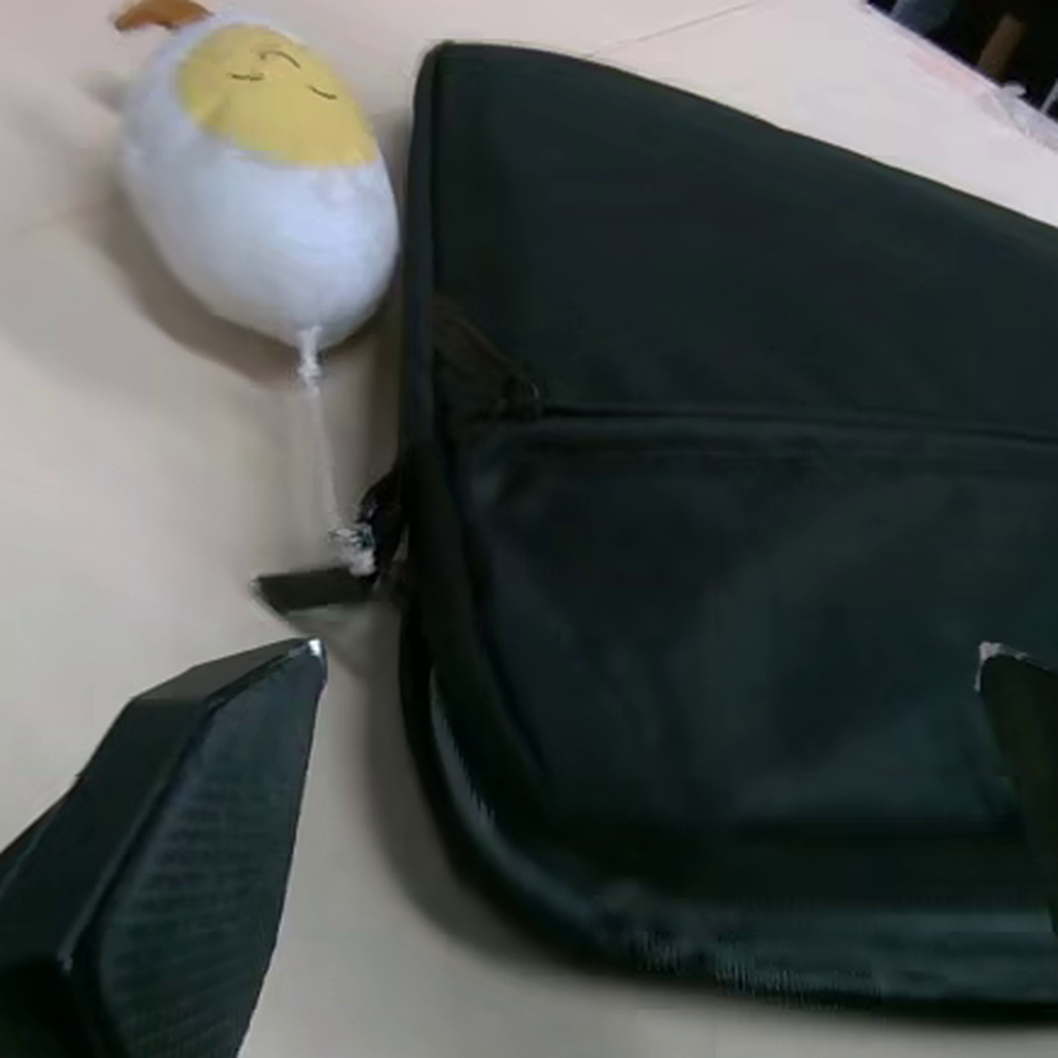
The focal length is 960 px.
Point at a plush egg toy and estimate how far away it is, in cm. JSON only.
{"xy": [251, 158], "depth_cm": 20.7}
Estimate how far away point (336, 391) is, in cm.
22.7
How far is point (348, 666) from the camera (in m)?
0.180
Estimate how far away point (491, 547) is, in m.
0.168
